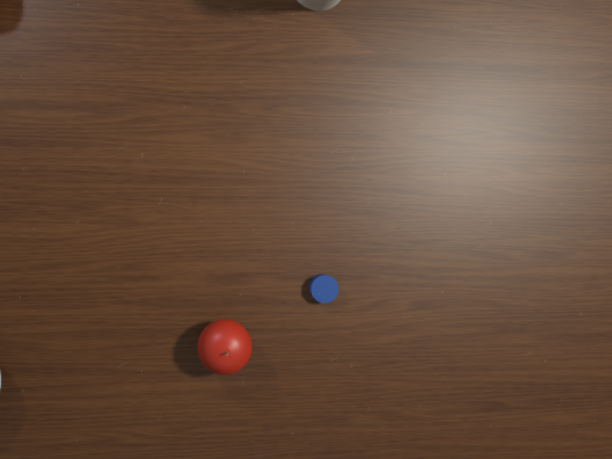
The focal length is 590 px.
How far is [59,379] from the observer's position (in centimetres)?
71.5

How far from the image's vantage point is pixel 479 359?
0.83 meters

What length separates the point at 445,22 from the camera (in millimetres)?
813

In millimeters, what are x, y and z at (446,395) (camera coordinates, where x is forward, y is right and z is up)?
(827, 188, -224)

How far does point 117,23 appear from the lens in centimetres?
71.9

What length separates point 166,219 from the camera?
29.09 inches

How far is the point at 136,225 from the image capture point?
73.1cm

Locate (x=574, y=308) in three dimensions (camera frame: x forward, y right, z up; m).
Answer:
(0.864, 0.370, -0.109)

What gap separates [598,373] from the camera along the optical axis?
874 millimetres

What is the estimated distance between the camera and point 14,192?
697mm

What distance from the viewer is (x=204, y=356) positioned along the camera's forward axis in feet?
2.31
